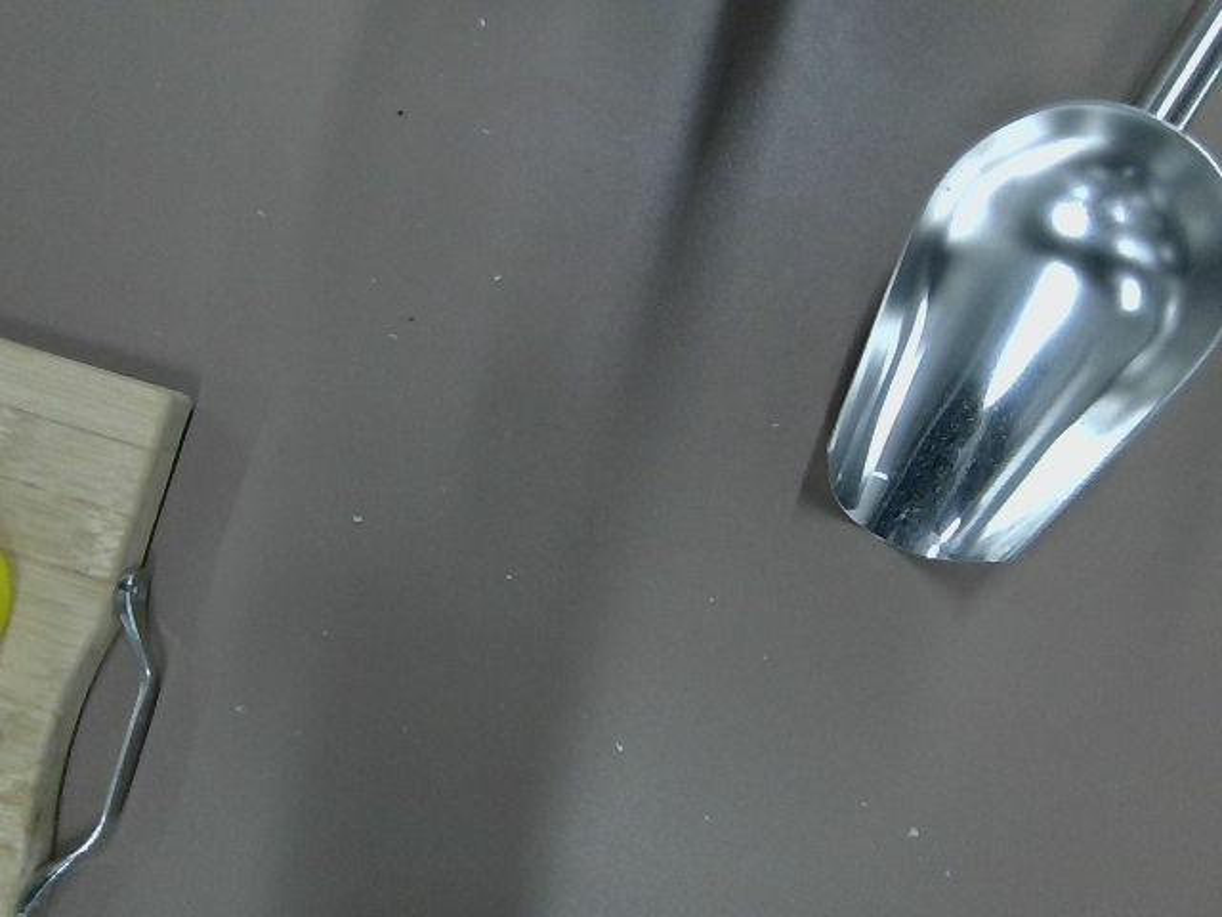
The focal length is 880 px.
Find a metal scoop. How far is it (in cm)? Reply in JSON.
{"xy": [1012, 342], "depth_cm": 28.0}
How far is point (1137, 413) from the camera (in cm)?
27.8
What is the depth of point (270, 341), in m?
0.31
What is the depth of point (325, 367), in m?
0.31
